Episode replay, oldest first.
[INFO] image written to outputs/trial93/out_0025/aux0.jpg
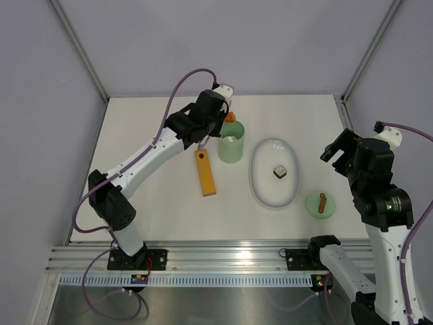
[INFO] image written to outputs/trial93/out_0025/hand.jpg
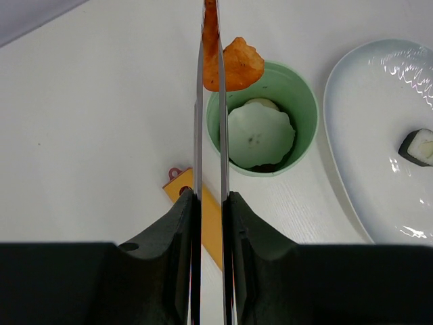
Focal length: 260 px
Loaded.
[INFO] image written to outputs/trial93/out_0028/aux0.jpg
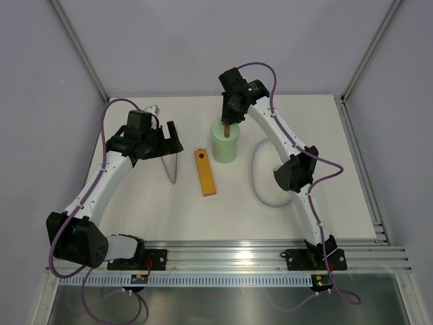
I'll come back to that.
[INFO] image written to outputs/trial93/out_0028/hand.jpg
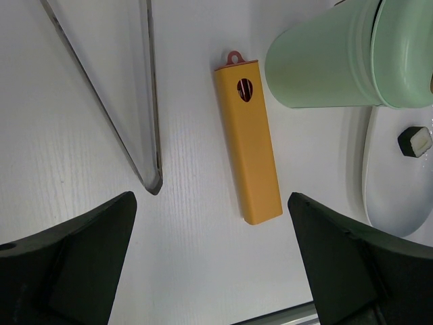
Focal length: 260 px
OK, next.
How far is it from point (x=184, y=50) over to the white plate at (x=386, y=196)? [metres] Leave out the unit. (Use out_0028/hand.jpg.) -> 0.401
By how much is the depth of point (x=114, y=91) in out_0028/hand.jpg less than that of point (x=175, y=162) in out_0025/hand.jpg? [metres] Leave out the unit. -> 0.119
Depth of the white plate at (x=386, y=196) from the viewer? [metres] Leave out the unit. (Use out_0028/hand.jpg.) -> 0.445
